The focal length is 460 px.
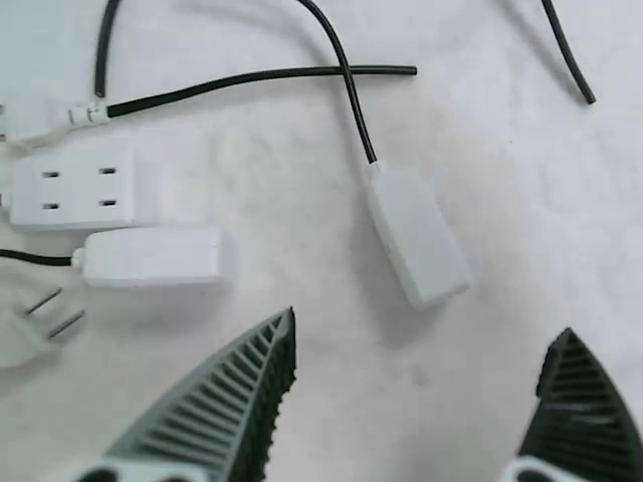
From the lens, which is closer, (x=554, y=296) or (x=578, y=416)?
(x=578, y=416)

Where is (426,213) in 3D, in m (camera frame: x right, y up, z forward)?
(0.038, 0.008, 0.150)

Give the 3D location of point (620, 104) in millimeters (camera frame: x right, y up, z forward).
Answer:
(113, 48, 168)

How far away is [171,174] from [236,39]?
0.186ft

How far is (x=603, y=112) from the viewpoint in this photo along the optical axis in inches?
6.60

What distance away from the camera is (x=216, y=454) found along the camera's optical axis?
8.2cm

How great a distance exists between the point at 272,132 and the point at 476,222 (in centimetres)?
8.3

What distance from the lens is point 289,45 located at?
172 millimetres

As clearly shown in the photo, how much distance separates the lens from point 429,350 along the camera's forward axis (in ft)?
0.558

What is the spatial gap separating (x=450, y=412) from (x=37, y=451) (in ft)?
0.513

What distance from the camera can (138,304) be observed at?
173 mm

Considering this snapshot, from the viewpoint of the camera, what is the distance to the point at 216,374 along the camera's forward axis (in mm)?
99

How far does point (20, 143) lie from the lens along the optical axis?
0.171 meters

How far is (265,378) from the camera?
0.337ft

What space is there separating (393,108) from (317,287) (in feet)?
0.237

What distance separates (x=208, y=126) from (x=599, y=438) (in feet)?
0.499

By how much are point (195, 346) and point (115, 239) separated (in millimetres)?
50

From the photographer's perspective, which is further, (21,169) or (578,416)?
(21,169)

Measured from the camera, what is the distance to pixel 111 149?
0.161 m

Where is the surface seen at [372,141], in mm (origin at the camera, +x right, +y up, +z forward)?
(23, 35, 170)
